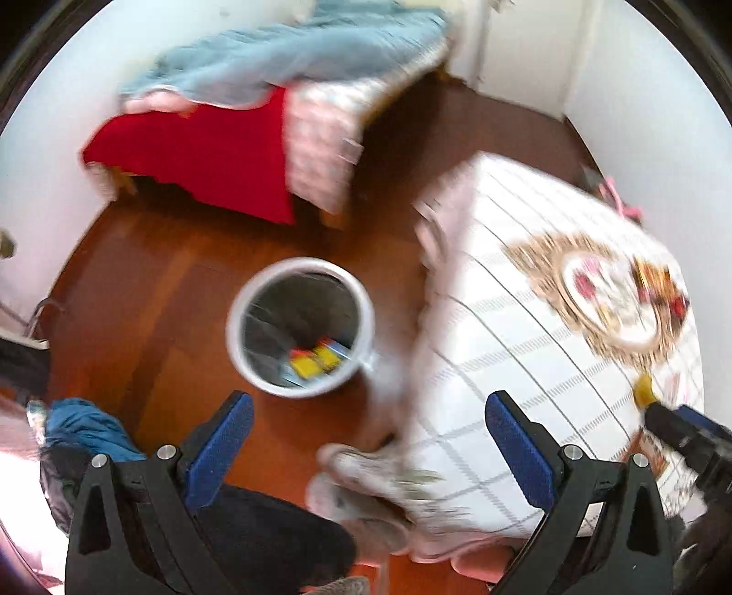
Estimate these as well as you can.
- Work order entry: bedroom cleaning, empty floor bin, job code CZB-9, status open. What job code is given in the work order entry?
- CZB-9
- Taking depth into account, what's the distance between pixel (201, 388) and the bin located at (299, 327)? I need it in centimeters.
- 35.8 cm
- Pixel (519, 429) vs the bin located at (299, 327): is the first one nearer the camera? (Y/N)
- Y
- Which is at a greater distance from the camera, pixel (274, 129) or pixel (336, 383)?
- pixel (274, 129)
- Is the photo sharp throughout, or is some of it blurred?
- Some of it is blurred
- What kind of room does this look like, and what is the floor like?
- It looks like a bedroom with a shiny reddish-brown floor.
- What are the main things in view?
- Bed, table with a cloth, round bin, ornate placemat, gripper fingers
